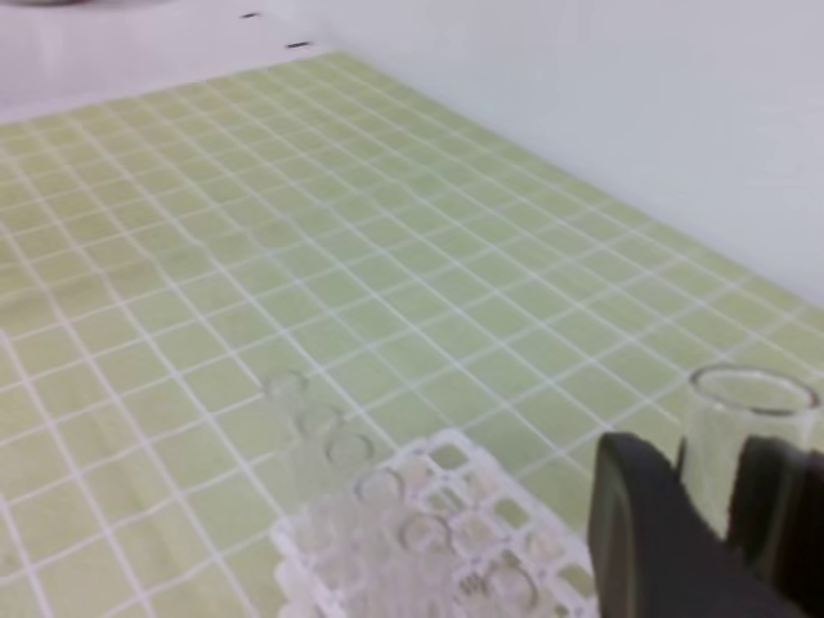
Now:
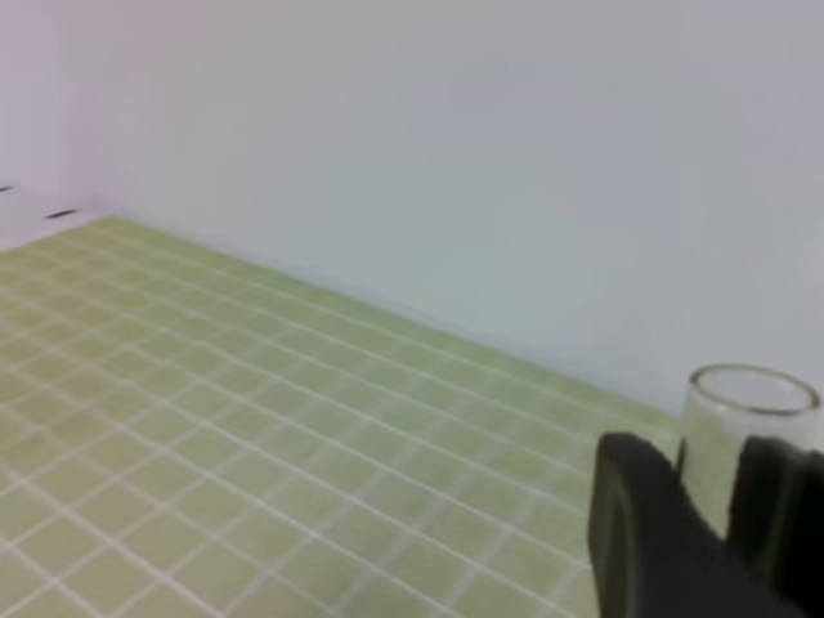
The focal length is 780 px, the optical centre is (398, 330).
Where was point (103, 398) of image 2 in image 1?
[300, 213]
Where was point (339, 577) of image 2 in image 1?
[466, 405]
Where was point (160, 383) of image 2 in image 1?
[350, 209]
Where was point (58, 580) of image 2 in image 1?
[234, 351]
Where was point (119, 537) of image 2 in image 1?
[288, 329]
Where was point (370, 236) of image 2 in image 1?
[579, 98]
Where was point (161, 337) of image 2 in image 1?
[360, 170]
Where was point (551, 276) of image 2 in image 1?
[763, 164]
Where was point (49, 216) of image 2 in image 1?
[288, 46]
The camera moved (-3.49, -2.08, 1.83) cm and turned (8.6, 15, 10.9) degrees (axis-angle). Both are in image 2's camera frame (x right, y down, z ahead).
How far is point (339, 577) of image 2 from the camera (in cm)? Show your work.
In image 1: (466, 405)
Lens distortion: small
Without the rotation = (466, 405) rotated by (-8.6, -15, -10.9) degrees = (285, 532)
Disparity in x = 285 - 339 = -54 px
Pixels from centre = 285 - 398 = -113 px
Depth = (focal length * move right - pixels from centre * move ahead) / disparity = (780 * (-3.49) - (-113) * 1.83) / (-54) = (-2722.2 - (-206.79)) / (-54) = -2515.41 / (-54) = 46.6 cm
